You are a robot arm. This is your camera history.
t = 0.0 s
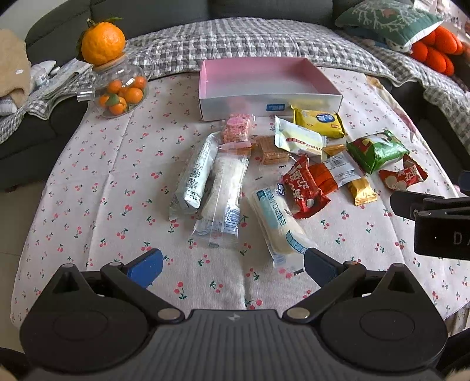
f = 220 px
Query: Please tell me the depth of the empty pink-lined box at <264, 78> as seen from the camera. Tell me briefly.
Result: Depth: 44.0cm.
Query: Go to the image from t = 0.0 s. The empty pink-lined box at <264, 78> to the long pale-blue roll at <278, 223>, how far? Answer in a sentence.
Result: It comes to 37.6cm.
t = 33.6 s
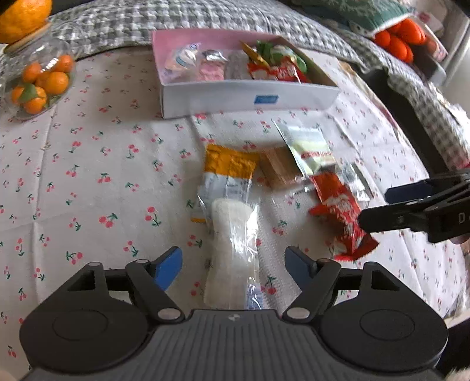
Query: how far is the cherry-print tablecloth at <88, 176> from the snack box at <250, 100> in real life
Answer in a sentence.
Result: It comes to 19.8cm.
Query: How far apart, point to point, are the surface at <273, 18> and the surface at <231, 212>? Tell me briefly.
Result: Estimated: 47.7cm.
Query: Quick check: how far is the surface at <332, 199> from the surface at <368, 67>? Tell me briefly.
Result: Around 57.6cm, point to point.
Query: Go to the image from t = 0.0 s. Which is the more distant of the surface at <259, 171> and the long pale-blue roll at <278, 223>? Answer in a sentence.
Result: That would be the surface at <259, 171>.
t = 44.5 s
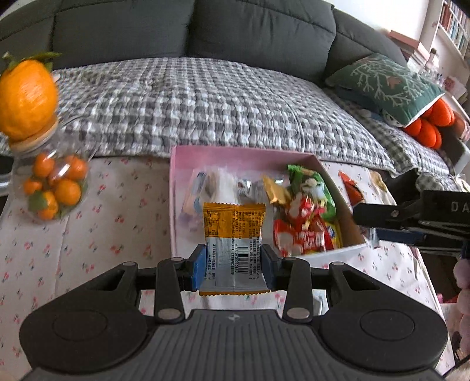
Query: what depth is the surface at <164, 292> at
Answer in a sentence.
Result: The surface at <164, 292> sits about 7.2cm away.
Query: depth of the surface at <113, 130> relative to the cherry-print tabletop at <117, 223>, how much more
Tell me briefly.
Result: Looks like 4.8cm.
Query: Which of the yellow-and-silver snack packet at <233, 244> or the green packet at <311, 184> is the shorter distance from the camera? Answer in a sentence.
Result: The yellow-and-silver snack packet is closer.
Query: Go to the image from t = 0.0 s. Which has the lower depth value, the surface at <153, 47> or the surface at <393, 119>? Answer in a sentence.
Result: The surface at <393, 119> is closer.
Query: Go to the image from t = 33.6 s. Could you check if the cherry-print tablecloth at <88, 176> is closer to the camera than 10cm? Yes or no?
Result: No
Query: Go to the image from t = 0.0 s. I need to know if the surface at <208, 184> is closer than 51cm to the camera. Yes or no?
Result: Yes
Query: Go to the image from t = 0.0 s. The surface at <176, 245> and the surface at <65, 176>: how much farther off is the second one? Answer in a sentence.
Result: The surface at <65, 176> is 8.6cm farther back.
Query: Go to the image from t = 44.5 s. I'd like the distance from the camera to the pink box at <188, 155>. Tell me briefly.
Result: Roughly 32.9cm.
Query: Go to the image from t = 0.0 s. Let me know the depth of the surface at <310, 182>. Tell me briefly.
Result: Depth: 22.9cm.
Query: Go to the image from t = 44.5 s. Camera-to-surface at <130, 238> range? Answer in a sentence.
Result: The surface at <130, 238> sits about 25.3cm away.
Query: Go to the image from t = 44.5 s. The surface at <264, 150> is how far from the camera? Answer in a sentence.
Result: That's 35.0cm.
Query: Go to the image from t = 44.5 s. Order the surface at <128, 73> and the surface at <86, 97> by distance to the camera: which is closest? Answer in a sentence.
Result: The surface at <86, 97> is closest.
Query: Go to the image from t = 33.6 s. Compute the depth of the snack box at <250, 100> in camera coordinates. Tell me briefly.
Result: About 24.1cm from the camera.
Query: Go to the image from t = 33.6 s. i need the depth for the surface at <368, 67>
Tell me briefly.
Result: Looks like 47.1cm.
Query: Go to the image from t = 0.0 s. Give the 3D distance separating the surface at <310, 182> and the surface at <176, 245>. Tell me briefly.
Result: 16.3cm
